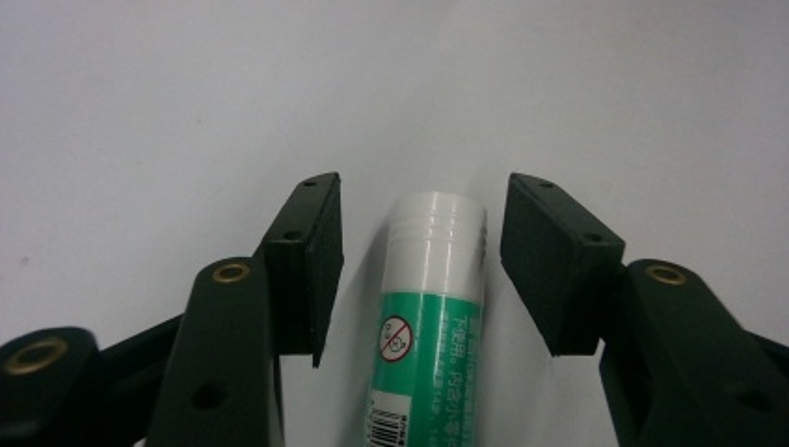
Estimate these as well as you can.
Would a line sliding down from the top of the photo reach the white cap at (436, 220) before the glue stick at (423, 384)? Format: JSON

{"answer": "yes"}

Cropping in from just one edge, from which edge, bottom or top, would the white cap at (436, 220) survive longer than the glue stick at (423, 384)? Format: JSON

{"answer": "bottom"}

